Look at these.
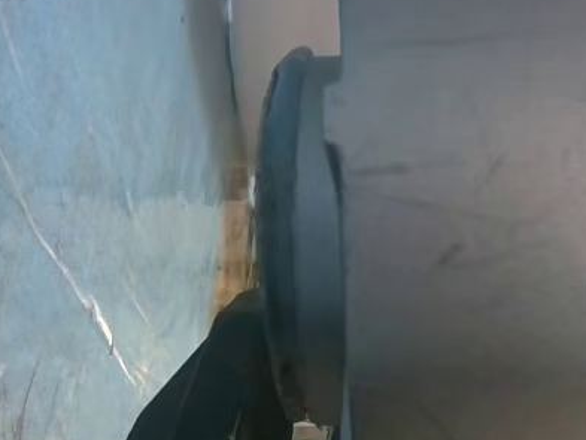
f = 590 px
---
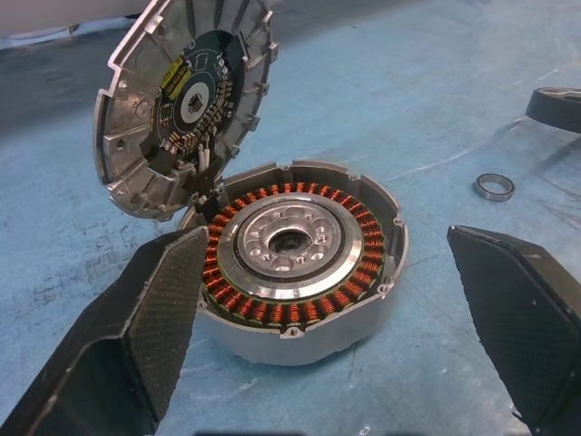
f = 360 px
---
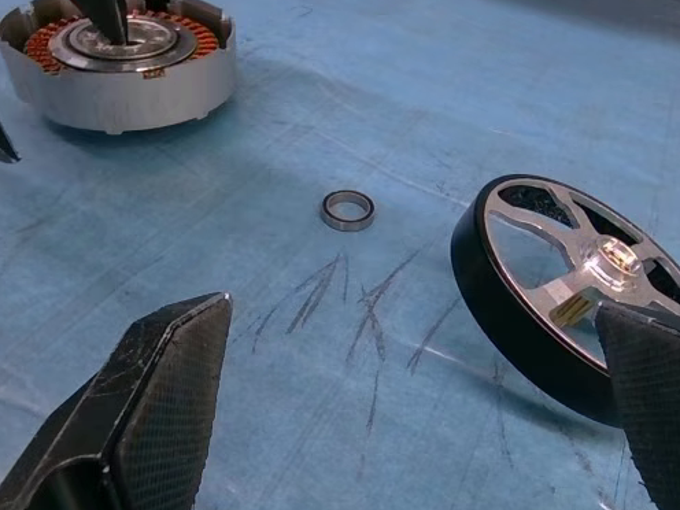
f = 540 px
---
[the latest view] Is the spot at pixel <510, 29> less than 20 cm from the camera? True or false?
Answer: false
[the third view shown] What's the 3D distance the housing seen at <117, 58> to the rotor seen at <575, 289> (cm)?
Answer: 18.9
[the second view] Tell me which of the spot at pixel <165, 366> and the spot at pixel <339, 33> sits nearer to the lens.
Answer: spot at pixel <165, 366>
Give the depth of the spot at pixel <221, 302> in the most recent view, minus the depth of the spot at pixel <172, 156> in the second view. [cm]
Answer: -3.7
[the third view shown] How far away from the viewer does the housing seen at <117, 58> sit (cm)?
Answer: 21.5
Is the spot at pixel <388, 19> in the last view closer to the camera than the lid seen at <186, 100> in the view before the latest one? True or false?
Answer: false
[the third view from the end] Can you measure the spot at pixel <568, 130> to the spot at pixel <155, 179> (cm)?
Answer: 36.6
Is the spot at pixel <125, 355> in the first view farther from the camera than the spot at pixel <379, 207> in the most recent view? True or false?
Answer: true
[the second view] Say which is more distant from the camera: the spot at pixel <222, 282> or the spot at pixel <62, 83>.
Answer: spot at pixel <62, 83>
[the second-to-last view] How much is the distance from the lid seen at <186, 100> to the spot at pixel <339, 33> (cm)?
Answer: 36.6
